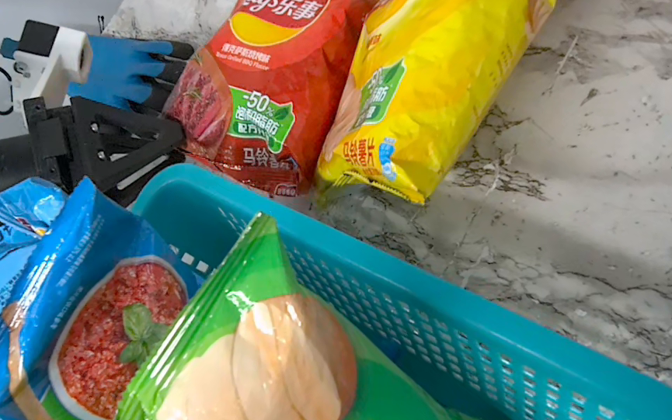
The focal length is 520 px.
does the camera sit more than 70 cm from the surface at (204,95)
no
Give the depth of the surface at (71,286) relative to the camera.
19.0 cm
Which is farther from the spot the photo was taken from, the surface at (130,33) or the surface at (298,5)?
the surface at (130,33)
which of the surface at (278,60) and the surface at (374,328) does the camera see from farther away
the surface at (278,60)
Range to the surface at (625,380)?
19.4 cm
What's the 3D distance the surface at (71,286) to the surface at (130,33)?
47.9 cm
